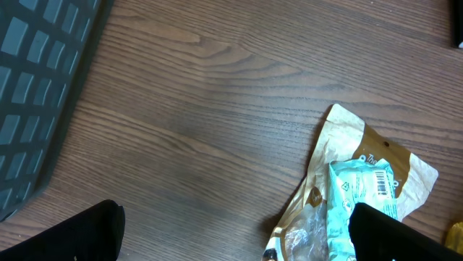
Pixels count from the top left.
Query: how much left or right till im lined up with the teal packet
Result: 131 mm right
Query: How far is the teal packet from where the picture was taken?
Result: 238 mm
